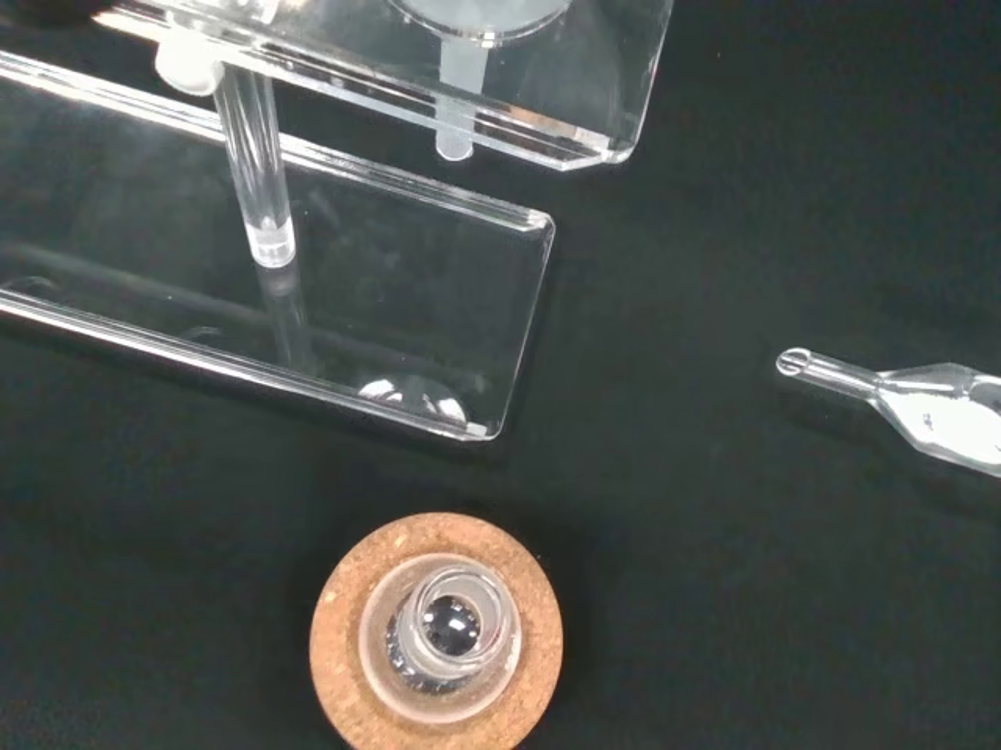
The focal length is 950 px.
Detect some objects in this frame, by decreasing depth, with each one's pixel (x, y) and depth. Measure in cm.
pear-shaped glass flask: [948, 411]; 36.2 cm
glass tube: [244, 99]; 25.9 cm

